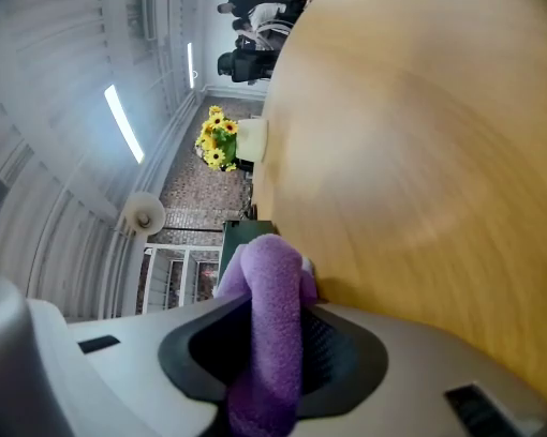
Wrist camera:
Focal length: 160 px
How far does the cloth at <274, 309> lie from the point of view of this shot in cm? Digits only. 8.1
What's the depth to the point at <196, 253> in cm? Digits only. 238.8
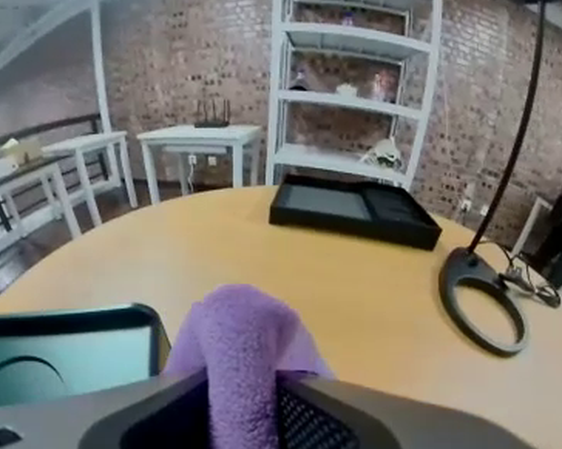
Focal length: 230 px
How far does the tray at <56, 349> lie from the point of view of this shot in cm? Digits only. 9.1
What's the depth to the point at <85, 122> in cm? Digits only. 233.2
